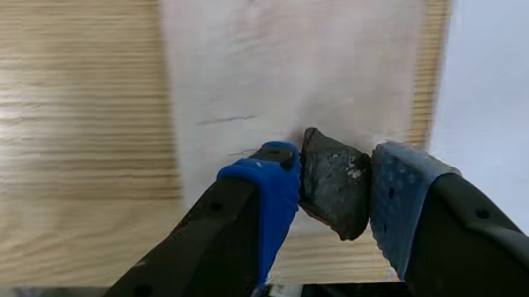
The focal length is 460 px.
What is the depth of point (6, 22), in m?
0.115
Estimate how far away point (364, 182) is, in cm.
14.3
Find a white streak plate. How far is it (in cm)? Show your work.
Location: (292, 32)
Endpoints: (164, 37), (421, 37)
Size in the image = 421 − 164 = 257 px
Real size ≈ 6.2 cm
Depth = focal length × real size / size in the image = 460 × 6.2 / 257 = 11.1 cm
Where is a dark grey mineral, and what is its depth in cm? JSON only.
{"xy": [332, 185], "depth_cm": 14.3}
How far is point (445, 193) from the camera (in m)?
0.109
